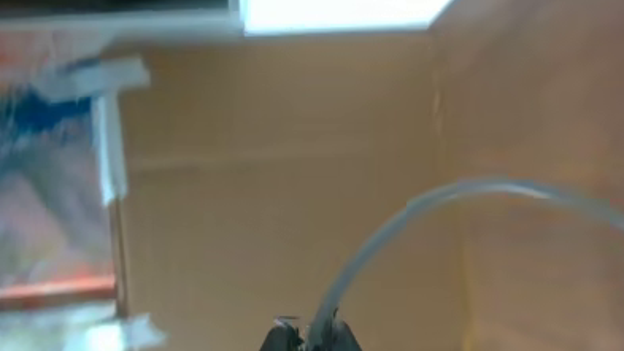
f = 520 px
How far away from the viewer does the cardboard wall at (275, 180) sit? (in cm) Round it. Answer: It's about 90 cm away.
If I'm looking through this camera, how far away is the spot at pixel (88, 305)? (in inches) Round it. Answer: Roughly 33 in.
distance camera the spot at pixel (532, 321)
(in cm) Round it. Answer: 72 cm or so.
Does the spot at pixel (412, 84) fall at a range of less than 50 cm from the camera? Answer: No.
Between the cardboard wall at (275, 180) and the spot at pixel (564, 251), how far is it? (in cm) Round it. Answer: I'd say 47 cm.
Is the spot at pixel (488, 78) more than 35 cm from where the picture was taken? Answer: Yes.
